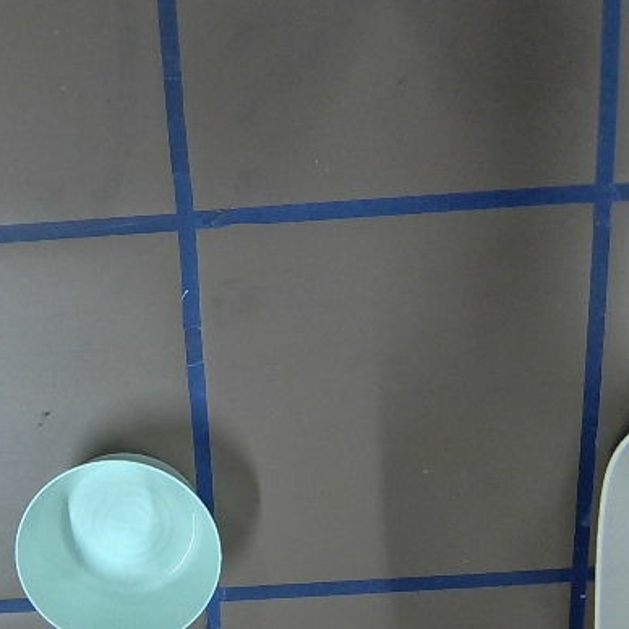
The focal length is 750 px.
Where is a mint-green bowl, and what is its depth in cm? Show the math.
Pixel: (119, 545)
Endpoints: (26, 591), (211, 517)
Apparent size = sqrt((211 - 26)**2 + (591 - 517)**2) = 199 px
Physical size ~ 11.7 cm
Depth = focal length * physical size / apparent size = 750 * 11.7 / 199 = 44.1 cm
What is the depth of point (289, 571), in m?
0.481
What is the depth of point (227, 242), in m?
0.430
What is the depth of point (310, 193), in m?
0.423
